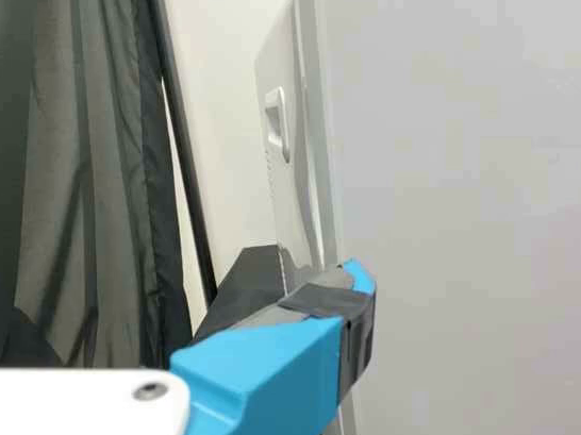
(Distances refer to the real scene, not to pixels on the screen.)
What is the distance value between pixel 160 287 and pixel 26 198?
0.509 meters

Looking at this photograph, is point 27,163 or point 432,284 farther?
point 27,163

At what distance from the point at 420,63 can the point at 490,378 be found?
15.9cm

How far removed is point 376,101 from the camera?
208mm

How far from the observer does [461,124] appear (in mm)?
210

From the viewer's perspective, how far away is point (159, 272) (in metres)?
1.313

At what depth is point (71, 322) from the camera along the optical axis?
3.174ft

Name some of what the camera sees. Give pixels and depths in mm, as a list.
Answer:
- dark curtain (60, 157): 927 mm
- white box (463, 201): 218 mm

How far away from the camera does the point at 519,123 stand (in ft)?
0.687

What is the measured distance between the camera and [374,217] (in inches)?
8.66

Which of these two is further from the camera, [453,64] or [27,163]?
[27,163]

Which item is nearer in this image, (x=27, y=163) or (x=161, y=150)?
(x=27, y=163)

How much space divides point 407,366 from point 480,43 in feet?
0.502

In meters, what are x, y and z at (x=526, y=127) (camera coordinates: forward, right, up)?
(0.210, 0.102, 0.039)

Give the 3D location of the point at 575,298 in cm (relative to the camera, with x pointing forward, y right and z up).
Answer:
(22.8, 13.5, -3.8)

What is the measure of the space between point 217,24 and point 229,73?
117mm

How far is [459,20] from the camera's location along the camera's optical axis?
0.200m

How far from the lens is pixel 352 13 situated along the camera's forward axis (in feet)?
0.658
